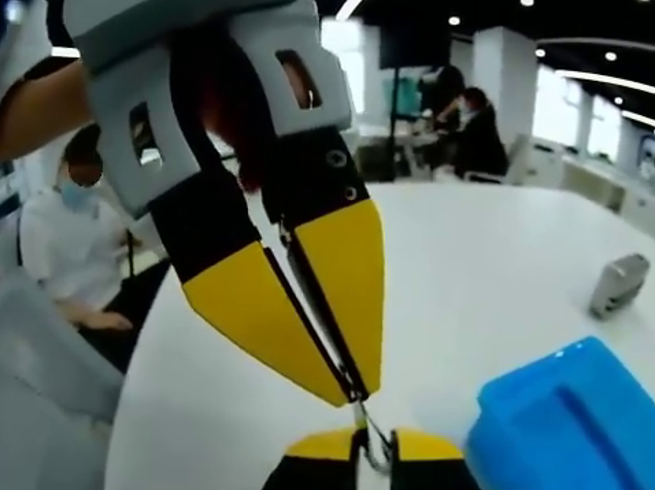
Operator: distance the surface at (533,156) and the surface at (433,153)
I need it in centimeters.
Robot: 124.0 cm
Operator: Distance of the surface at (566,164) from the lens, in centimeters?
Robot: 205.7 cm
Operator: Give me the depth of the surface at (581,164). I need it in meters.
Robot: 1.947 m
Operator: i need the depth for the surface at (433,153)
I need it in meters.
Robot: 2.086 m
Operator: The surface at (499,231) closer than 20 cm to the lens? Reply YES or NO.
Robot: NO
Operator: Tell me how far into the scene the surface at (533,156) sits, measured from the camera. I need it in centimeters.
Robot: 227.8 cm
